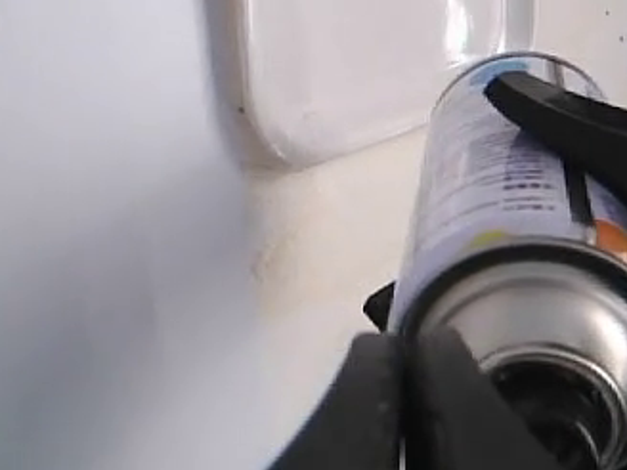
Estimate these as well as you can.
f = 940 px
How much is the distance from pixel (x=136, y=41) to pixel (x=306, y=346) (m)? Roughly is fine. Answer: 0.13 m
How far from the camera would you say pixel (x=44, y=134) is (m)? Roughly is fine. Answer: Close to 0.25 m.
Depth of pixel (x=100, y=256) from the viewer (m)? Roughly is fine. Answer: That's 0.27 m.
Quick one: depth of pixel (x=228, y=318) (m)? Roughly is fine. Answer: I'd say 0.31 m.
